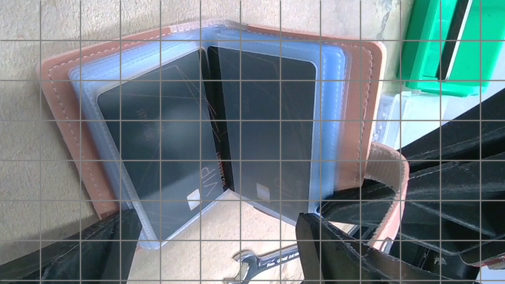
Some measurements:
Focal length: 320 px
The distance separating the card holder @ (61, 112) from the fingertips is 0.078 meters.
